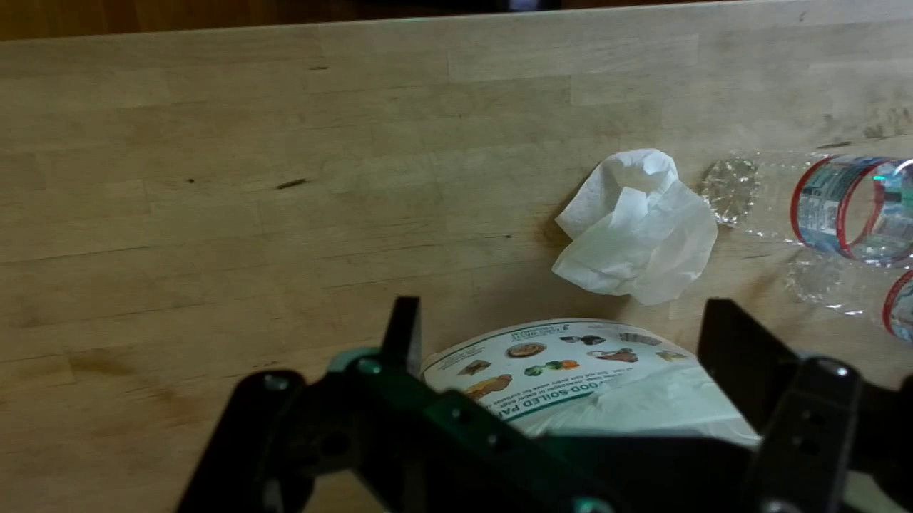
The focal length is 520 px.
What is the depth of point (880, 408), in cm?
11.1
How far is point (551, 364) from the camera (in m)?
0.33
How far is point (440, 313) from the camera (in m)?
0.41
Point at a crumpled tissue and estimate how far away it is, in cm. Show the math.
Location: (635, 224)
Edge pixels: (579, 189), (695, 279)
Apparent size = √((695 − 579)² + (279 − 189)²) = 147 px
True size ≈ 11.2 cm
Distance from the camera = focal length × true size / apparent size = 520 × 11.2 / 147 = 39.6 cm
